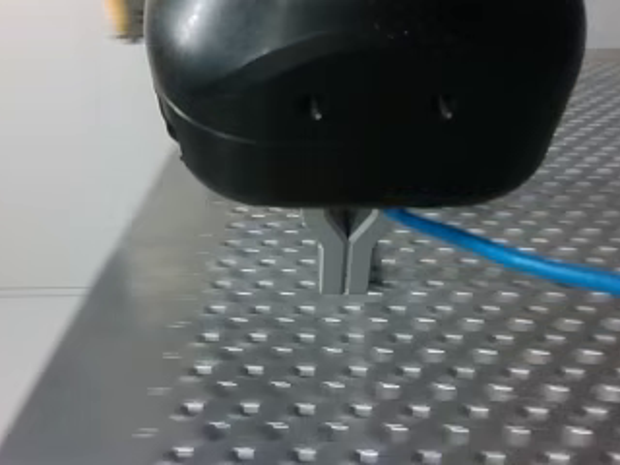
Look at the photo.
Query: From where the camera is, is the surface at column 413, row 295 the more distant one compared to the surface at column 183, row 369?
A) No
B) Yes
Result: B
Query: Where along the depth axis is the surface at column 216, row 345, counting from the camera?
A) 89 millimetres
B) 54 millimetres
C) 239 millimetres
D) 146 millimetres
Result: C
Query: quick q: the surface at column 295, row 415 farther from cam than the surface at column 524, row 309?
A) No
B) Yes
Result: A
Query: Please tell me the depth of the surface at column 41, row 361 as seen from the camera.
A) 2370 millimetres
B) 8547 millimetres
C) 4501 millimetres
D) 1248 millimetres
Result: D
